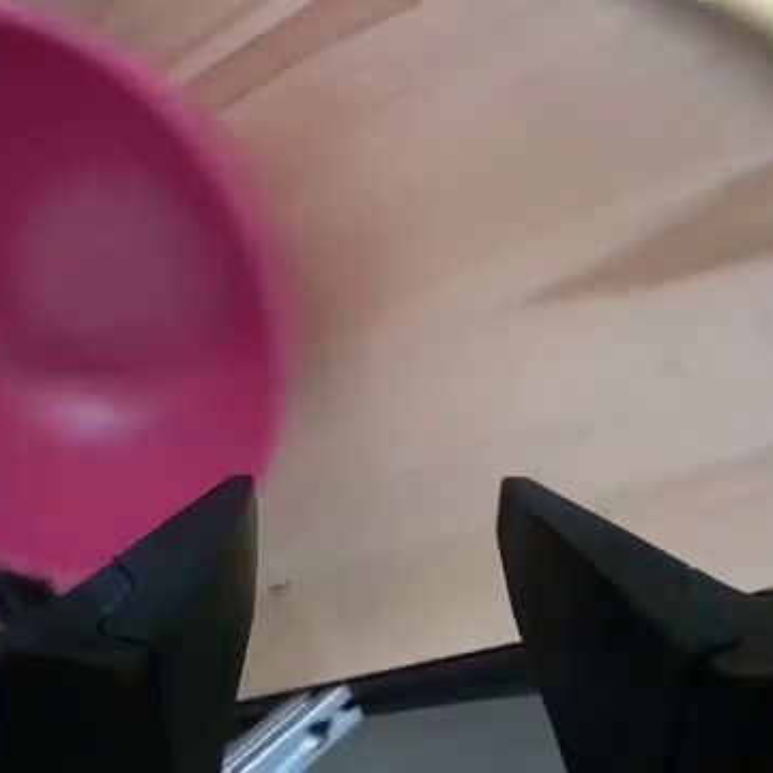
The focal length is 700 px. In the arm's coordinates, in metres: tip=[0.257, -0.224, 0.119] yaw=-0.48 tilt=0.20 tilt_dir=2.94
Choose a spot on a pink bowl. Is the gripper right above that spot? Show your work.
Pink bowl: at (16, 286)
Spot straight below the gripper: (432, 302)
Offset right in the image ≈ -0.142 m
Offset up in the image ≈ 0.002 m
Image right, in the arm's axes = (cos(yaw), sin(yaw)) = (cos(-0.48), sin(-0.48)) = (0.887, -0.462)
Image up, in the arm's axes = (-sin(yaw), cos(yaw)) = (0.462, 0.887)
Move = offset right * image right + offset up * image up = -0.142 * (0.887, -0.462) + 0.002 * (0.462, 0.887) = (-0.125, 0.067) m
Goal = tip + move = (0.257, -0.224) + (-0.125, 0.067) = (0.132, -0.157) m
Length of the move = sqrt((-0.125)^2 + 0.067^2) = 0.142 m
Lined up (within 0.02 m)? 0.142 >= 0.02, so no
